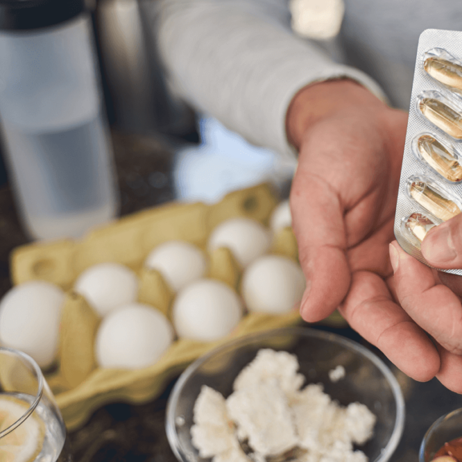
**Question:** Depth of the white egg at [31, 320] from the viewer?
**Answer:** It's about 43.4 cm away.

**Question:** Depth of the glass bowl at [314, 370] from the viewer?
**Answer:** It's about 43.3 cm away.

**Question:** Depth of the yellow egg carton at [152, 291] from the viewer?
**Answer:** It's about 45.8 cm away.

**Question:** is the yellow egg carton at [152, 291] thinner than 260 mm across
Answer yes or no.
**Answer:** yes

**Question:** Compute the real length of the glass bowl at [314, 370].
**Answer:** 13.4 cm, roughly.

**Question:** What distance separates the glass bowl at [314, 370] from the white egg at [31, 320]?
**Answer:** It's about 18.0 cm.

